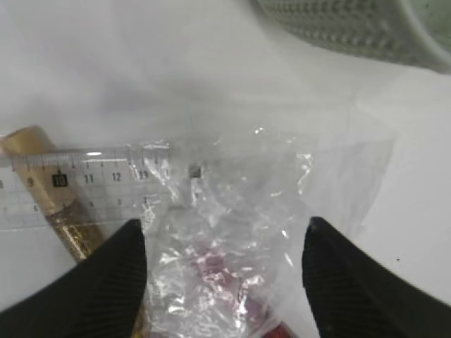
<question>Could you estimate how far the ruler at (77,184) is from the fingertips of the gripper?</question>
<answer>0.058 meters</answer>
